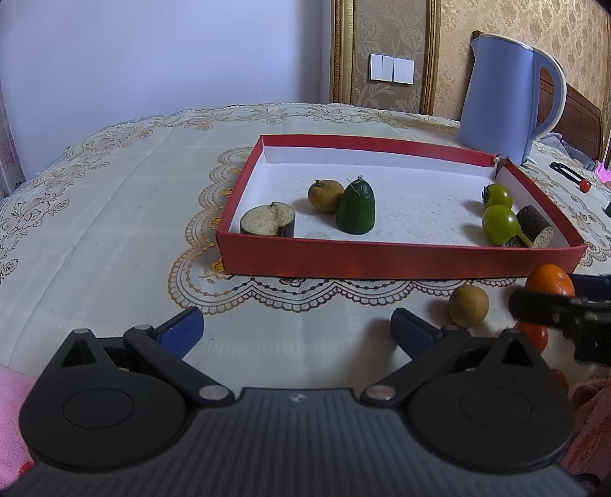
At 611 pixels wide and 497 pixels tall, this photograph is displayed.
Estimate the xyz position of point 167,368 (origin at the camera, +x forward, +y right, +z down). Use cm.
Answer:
(6.8, -3.6, 3.5)

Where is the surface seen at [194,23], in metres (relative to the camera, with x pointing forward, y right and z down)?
(0.638, -0.316, -0.669)

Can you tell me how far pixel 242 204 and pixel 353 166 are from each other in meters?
0.148

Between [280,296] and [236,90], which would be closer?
[280,296]

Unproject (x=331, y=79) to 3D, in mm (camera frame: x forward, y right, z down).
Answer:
(761, 101, -493)

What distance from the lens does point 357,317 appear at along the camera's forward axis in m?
0.153

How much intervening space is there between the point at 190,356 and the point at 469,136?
52.4cm

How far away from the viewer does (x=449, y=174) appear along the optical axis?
0.999 feet

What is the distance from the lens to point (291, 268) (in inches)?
6.69

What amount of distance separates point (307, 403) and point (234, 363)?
83mm

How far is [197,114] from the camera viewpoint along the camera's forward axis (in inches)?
21.66

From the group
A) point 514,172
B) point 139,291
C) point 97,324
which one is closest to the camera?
point 97,324

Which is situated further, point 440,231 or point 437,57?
point 437,57

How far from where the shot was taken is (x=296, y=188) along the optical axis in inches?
10.44

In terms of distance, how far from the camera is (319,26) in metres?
0.722

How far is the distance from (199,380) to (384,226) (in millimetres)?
188

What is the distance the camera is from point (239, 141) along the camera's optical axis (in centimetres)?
38.6

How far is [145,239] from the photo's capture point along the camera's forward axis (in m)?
0.207

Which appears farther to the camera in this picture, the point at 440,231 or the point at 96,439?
the point at 440,231

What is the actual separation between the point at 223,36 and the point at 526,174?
869mm

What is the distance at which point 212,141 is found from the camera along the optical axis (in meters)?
0.391

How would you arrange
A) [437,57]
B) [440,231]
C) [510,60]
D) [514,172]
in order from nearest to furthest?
[440,231] → [514,172] → [510,60] → [437,57]

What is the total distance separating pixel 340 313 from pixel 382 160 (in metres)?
0.212
